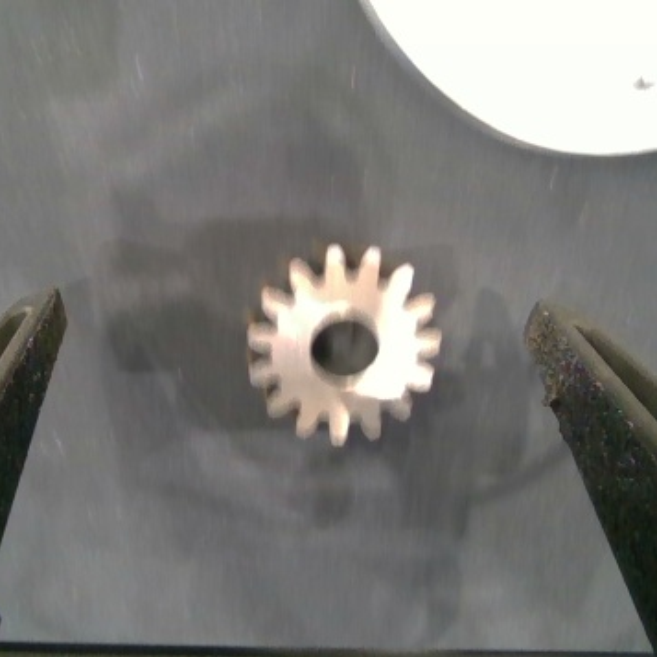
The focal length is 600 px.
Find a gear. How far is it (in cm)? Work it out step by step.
Pixel: (346, 311)
Opposite edges: (249, 345), (438, 345)
Size in pixels = 438 - 249 = 189 px
Physical size ≈ 4.2 cm
Distance = focal length * physical size / size in pixels = 600 * 4.2 / 189 = 13.3 cm
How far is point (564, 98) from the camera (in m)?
0.137
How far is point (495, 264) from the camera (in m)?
0.152
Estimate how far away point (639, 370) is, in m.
0.099
